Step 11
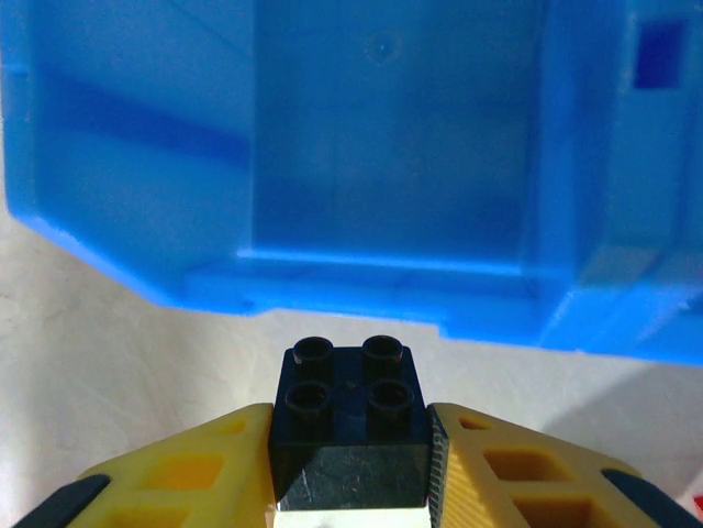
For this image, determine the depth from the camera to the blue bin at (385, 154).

It's about 19.4 cm away.

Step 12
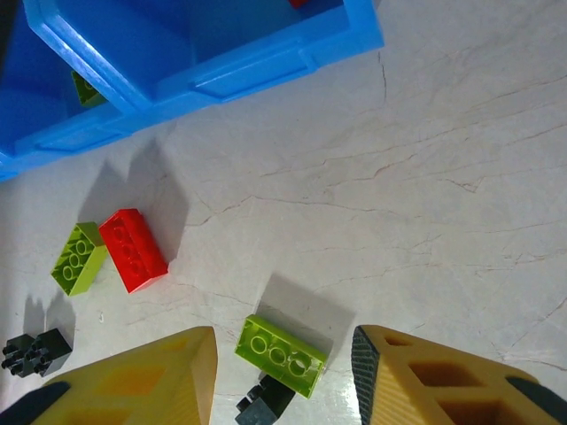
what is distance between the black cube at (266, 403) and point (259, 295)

About 7.3 cm, straight-line.

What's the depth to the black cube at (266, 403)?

Somewhere near 23.3 cm.

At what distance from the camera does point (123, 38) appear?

Point (123, 38) sits about 20.9 cm away.

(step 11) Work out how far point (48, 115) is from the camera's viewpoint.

About 11.4 cm from the camera.

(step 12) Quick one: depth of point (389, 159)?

Looks like 22.0 cm.

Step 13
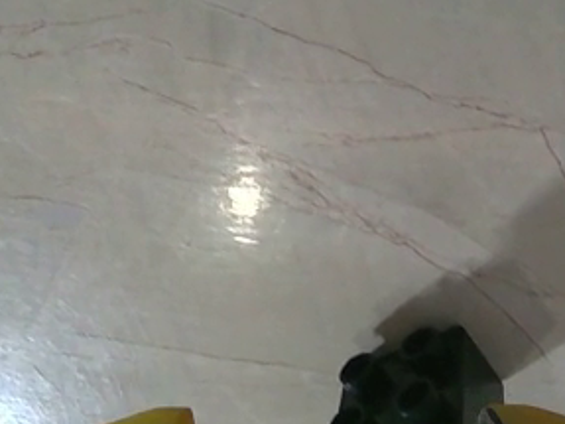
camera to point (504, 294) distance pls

Looks like 16.6 cm.

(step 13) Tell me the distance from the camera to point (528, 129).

The depth is 14.6 cm.

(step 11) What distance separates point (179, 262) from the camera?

Maybe 16.4 cm.

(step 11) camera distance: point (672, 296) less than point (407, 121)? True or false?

true

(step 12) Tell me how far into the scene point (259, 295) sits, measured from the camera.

It's roughly 26.4 cm from the lens.

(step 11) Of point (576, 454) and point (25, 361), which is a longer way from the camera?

Point (25, 361) sits farther back.

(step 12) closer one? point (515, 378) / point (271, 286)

Point (515, 378) is closer to the camera.

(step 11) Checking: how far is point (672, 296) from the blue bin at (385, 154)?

Approximately 13.1 cm.

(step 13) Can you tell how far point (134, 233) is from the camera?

Point (134, 233) sits about 17.8 cm away.

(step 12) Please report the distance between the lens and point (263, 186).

It's roughly 25.6 cm from the lens.

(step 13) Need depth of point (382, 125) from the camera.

Estimated at 15.2 cm.

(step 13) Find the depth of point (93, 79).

Approximately 16.0 cm.

